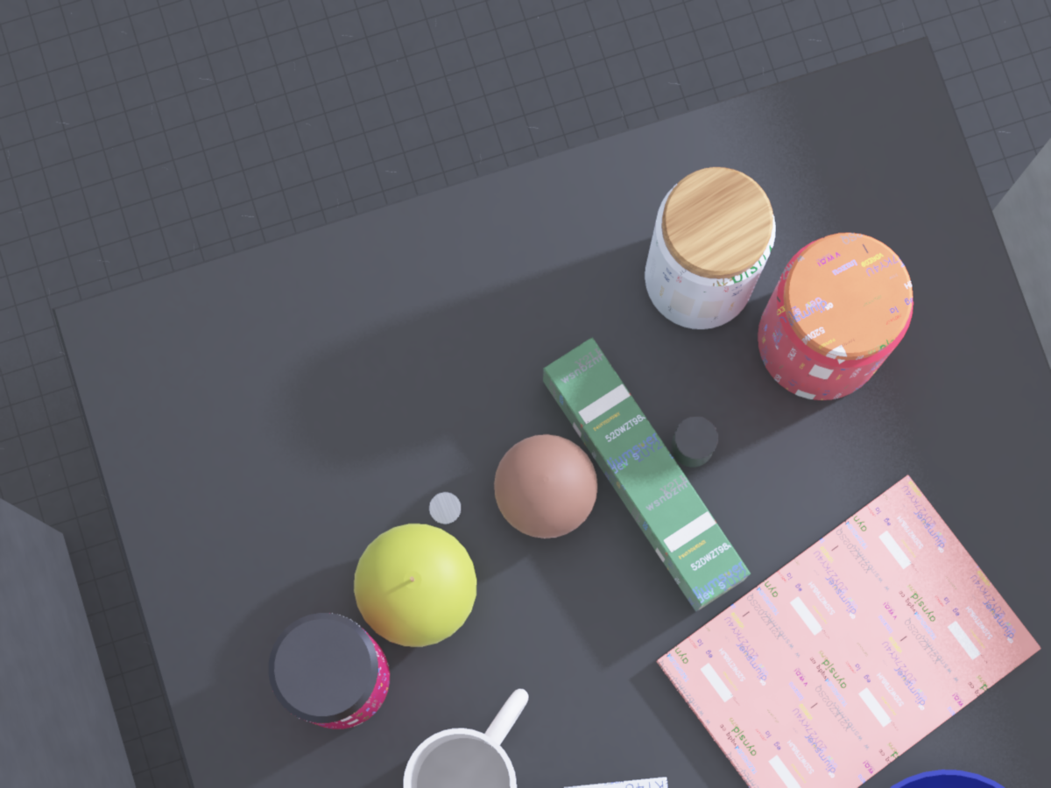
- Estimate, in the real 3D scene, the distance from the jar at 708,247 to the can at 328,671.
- Just about 34 centimetres.
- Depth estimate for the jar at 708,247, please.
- 136 centimetres, roughly.
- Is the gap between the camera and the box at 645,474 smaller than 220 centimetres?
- Yes
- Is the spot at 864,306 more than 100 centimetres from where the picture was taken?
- Yes
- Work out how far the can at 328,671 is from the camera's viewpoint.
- The can at 328,671 sits about 135 centimetres away.
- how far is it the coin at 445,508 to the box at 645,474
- About 14 centimetres apart.
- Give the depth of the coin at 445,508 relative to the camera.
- Roughly 149 centimetres.
